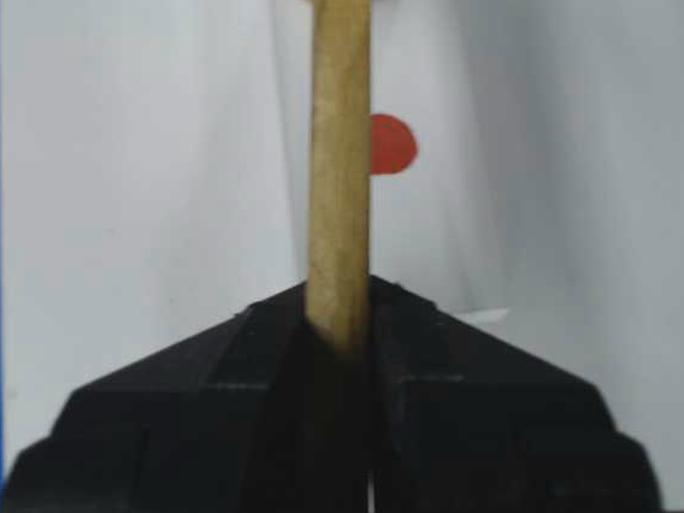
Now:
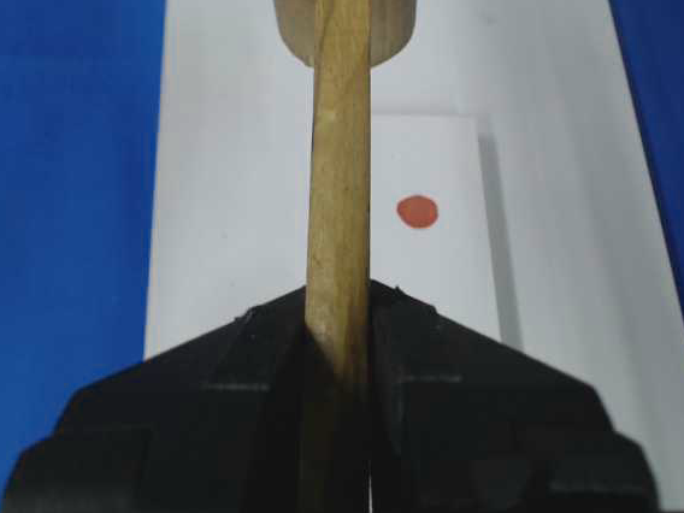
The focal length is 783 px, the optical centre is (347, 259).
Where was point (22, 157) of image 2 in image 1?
out of view
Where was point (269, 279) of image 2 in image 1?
out of view
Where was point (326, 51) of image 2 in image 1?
moved
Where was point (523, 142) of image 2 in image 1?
out of view
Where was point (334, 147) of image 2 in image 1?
moved
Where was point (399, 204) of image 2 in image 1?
out of view
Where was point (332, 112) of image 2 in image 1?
moved
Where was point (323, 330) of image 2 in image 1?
moved
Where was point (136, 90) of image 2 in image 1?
out of view
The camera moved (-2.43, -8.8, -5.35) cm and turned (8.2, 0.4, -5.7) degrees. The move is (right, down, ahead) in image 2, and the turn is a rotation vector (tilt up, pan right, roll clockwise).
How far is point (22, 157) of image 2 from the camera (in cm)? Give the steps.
In image 1: out of view, so can't triangulate
Estimated depth ~ 34.5 cm
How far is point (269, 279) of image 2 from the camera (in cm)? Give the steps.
In image 1: out of view, so can't triangulate
Estimated depth ~ 32.4 cm
